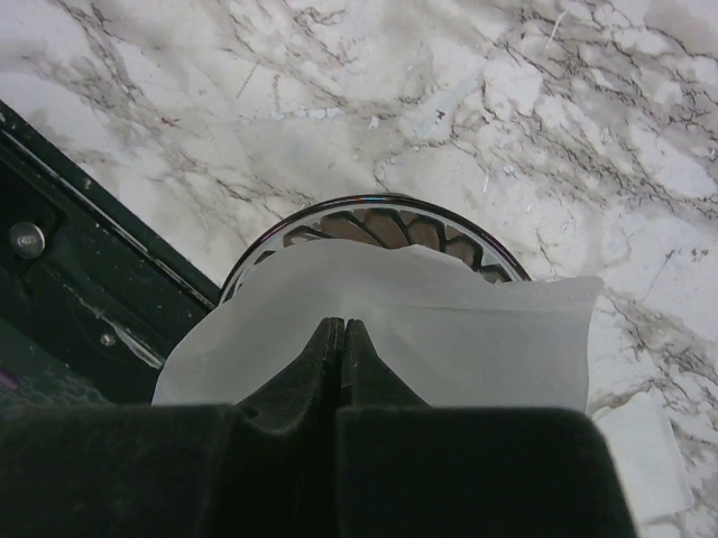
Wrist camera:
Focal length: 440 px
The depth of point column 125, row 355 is 0.371 m.
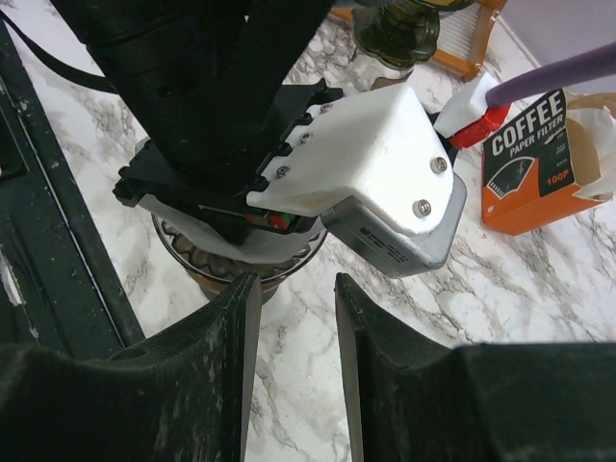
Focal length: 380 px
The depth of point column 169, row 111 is 0.136 m.
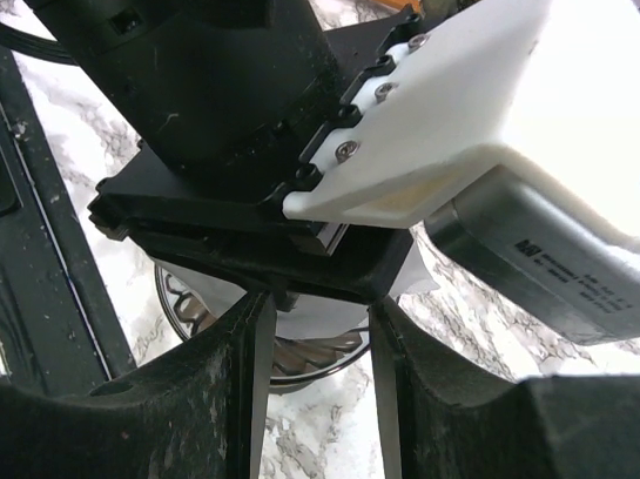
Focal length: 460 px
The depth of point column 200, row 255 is 0.137 m.
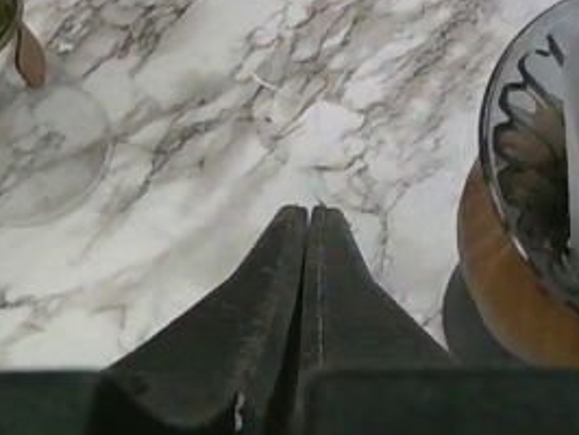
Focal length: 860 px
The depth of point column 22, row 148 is 0.475 m.
